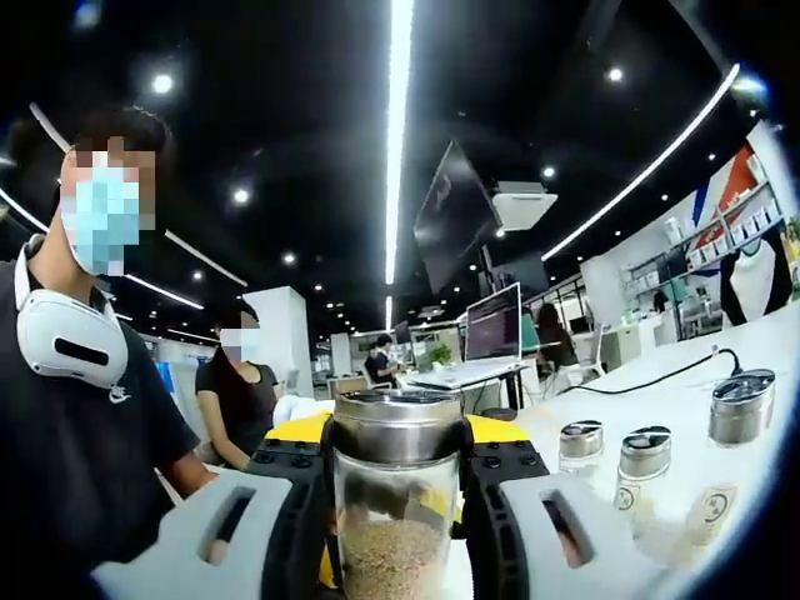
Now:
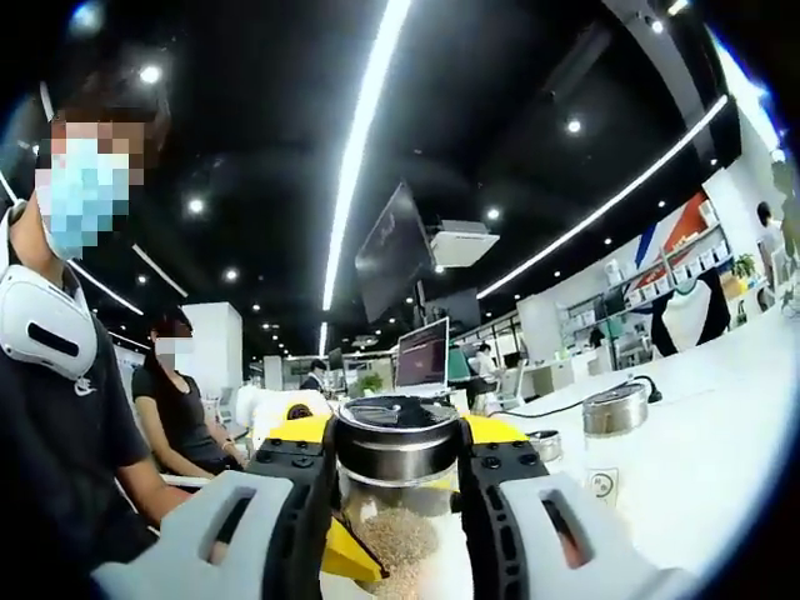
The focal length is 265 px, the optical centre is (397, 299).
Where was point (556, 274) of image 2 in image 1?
[617, 233]
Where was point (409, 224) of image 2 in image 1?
[466, 185]
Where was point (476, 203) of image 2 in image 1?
[530, 162]
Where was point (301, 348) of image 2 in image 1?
[368, 323]
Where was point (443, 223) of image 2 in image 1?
[499, 184]
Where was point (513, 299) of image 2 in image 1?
[576, 261]
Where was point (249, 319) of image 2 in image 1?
[312, 300]
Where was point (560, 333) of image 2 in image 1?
[624, 296]
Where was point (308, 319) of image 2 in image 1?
[372, 294]
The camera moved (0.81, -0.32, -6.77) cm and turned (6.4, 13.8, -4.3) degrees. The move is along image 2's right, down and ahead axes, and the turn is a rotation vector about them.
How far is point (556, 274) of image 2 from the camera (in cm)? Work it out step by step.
In image 1: (617, 233)
Lens distortion: too large to triangulate
Depth by eye ~ 497.5 cm
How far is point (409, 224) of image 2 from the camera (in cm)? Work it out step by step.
In image 1: (466, 185)
Lens distortion: too large to triangulate
Depth by eye ~ 85.8 cm
